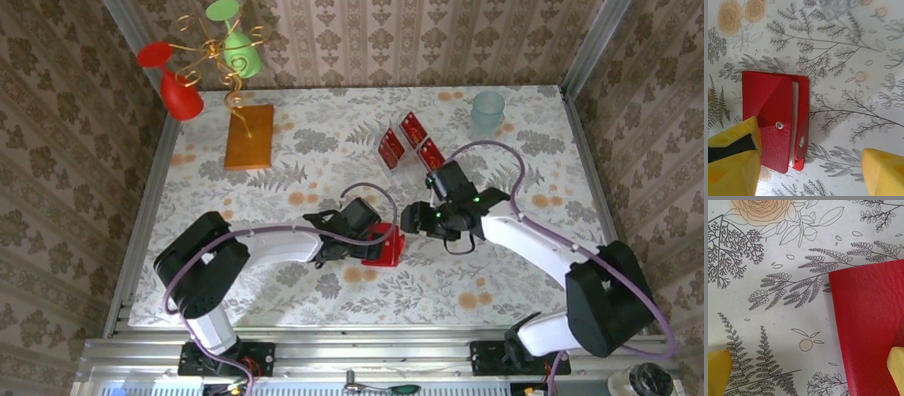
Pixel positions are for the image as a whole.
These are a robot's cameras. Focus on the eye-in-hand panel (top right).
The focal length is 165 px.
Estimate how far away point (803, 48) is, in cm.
16.7
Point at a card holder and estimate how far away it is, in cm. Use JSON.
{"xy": [772, 116], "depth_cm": 17.6}
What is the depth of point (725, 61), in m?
0.21
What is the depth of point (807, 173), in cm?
18.6
